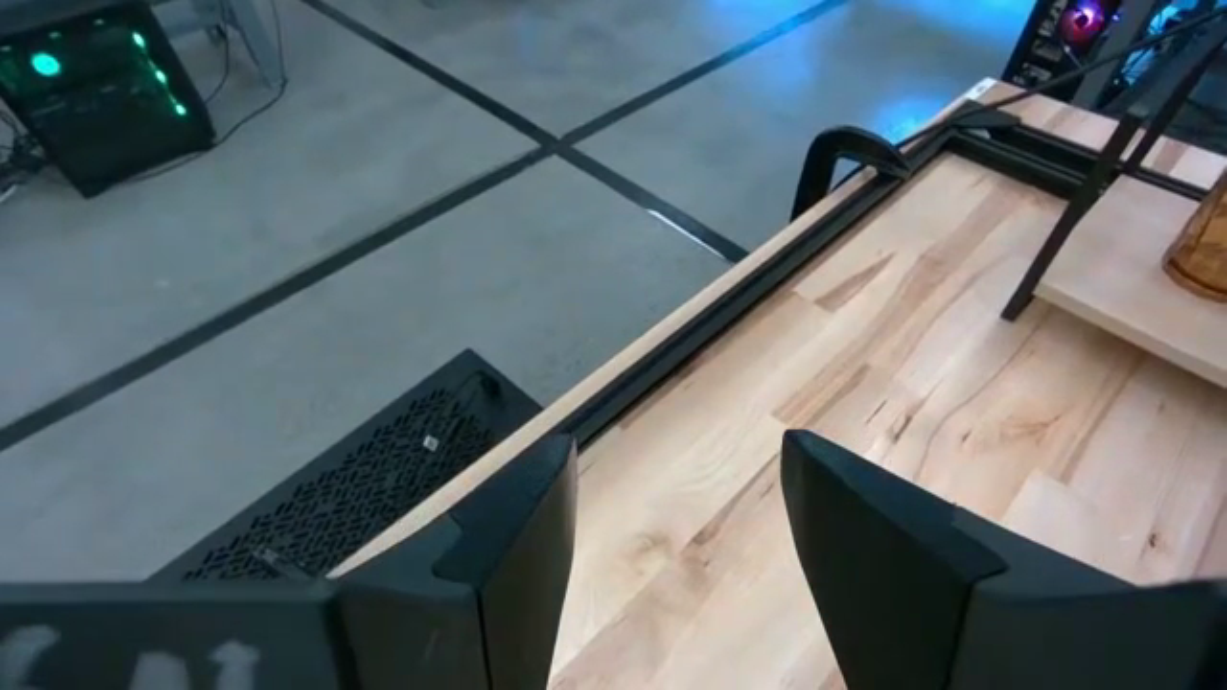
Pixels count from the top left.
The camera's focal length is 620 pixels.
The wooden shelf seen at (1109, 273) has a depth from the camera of 48.0cm.
